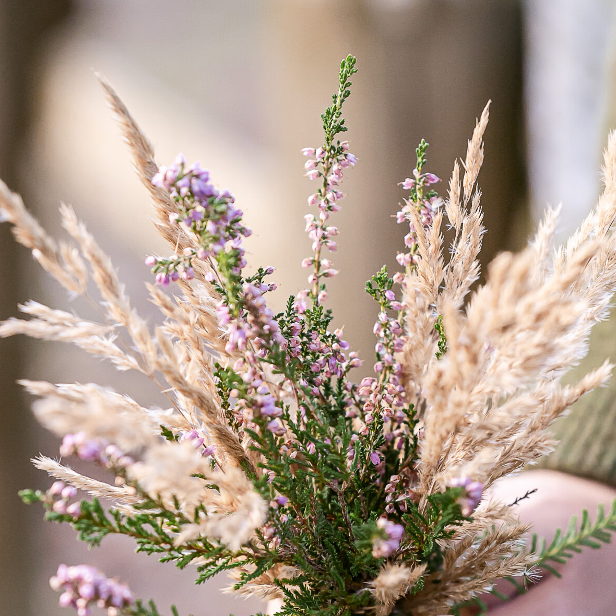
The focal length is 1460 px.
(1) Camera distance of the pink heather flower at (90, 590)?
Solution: Roughly 16.8 inches
